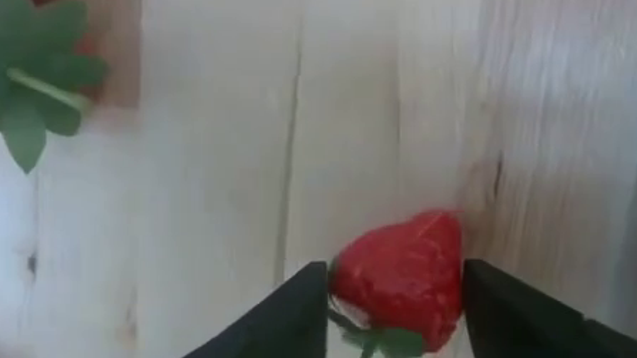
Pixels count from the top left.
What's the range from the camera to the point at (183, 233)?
0.133 m
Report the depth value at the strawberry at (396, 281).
0.099 m
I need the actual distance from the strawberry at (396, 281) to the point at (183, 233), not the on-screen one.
0.065 m
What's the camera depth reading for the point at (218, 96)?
0.126 m
